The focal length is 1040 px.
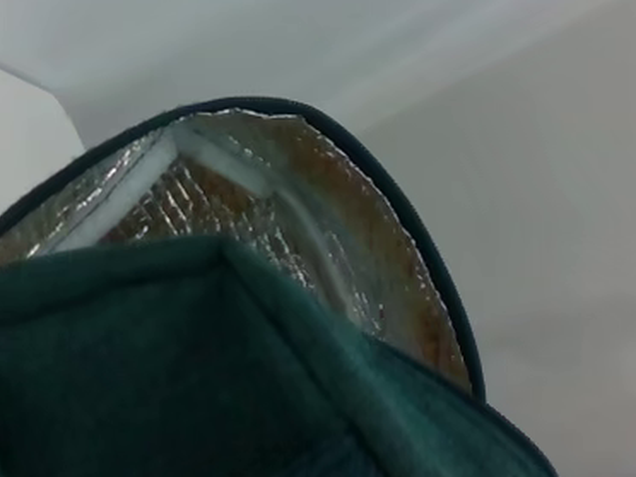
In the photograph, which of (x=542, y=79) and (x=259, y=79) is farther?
(x=542, y=79)

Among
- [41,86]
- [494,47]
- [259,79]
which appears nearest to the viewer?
[41,86]

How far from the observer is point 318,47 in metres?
0.996

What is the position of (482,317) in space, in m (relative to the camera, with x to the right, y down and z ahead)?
(0.219, 0.105, 1.428)

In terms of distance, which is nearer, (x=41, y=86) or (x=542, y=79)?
(x=41, y=86)

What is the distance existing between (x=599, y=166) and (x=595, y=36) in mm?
170

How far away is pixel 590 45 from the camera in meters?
1.401

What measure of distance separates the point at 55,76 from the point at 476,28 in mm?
582

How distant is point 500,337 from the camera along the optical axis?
1429 mm

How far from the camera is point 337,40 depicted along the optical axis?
997 mm

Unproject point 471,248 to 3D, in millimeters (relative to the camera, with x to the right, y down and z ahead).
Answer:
(204, 13, 1424)

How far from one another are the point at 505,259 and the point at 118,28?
810 millimetres

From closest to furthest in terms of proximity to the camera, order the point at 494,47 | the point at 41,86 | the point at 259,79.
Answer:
the point at 41,86, the point at 259,79, the point at 494,47

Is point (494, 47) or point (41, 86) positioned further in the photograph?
point (494, 47)

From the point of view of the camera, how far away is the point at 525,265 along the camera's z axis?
142.2 cm

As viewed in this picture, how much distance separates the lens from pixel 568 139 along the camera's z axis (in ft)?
4.627

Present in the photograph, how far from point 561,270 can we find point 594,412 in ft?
0.632

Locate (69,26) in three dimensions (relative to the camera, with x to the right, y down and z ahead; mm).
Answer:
(-169, -145, 695)

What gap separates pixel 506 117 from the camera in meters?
1.413

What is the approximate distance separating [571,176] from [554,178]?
0.022 m

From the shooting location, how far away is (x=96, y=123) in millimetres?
919

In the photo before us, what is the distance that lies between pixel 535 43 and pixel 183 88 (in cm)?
63.6

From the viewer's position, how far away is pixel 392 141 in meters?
1.424
